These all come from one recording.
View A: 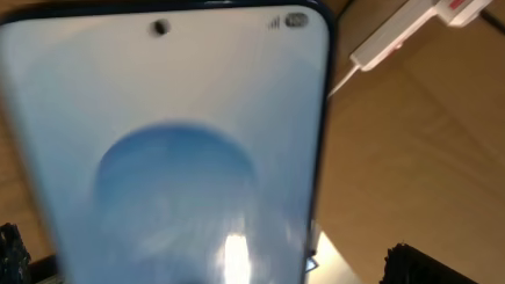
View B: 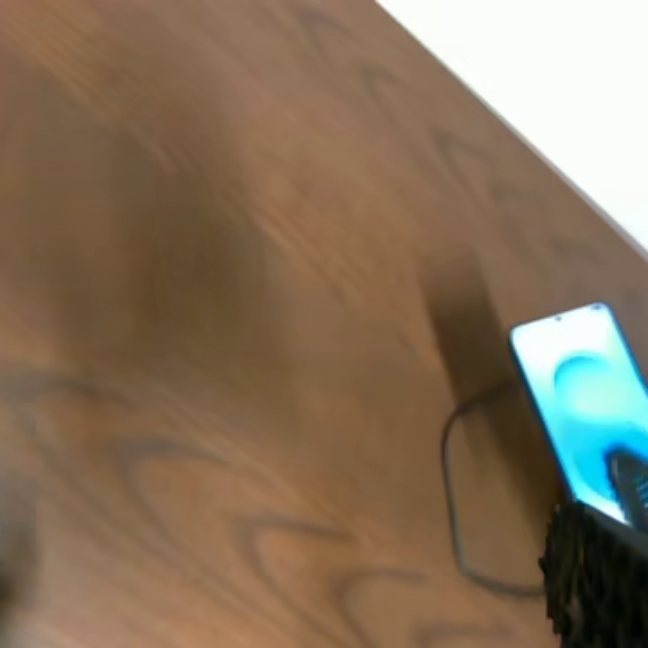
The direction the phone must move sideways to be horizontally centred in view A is right.
